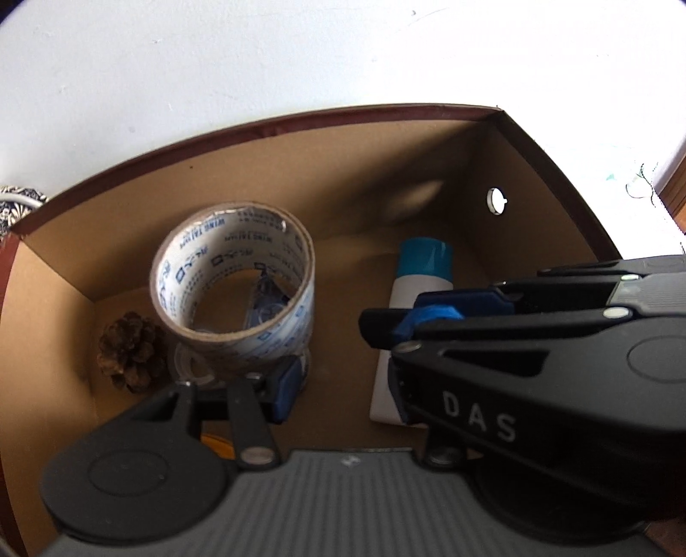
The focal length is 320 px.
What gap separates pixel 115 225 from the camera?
148mm

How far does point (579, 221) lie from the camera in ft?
0.428

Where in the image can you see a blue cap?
[422,274]

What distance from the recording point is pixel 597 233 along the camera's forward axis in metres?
0.120

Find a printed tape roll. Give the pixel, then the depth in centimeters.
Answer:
[233,295], 20.8 centimeters

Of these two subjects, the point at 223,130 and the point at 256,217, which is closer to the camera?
the point at 223,130

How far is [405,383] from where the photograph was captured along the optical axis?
7.7 cm

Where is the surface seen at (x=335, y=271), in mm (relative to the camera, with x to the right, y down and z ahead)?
(-13, -10, 223)

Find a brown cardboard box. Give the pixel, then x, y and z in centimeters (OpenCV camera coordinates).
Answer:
(386, 142), at (1.9, -8.3, 17.1)

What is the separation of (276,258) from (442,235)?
0.130 m

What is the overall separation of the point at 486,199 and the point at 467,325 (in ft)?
0.505

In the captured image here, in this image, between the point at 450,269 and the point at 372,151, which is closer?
the point at 372,151

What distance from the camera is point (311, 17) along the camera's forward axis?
143 mm

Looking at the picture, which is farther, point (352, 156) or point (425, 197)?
point (425, 197)

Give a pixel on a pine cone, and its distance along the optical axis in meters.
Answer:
(128, 347), 0.150 meters

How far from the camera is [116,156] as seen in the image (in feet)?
0.575

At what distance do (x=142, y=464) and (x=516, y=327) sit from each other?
0.093 m

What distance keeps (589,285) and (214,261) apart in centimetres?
19.6

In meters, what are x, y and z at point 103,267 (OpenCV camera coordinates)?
(-0.171, -0.013, 0.168)

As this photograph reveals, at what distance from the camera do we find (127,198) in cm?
13.9

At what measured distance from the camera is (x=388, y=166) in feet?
0.617
